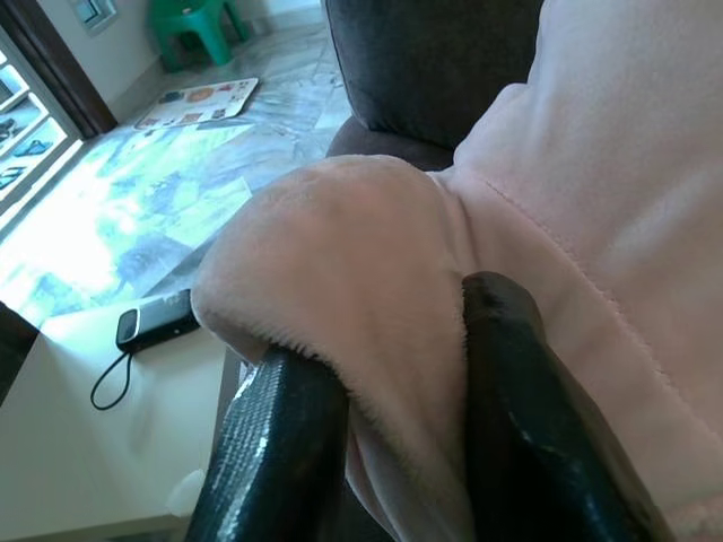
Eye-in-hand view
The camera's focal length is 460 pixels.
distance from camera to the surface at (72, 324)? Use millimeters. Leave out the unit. 781
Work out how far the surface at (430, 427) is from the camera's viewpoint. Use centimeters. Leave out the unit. 6.6
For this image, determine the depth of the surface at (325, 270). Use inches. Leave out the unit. 2.7
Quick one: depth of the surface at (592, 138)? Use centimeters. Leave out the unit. 10.0
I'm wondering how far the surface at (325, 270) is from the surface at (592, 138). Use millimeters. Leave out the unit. 70
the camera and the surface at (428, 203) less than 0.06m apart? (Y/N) N
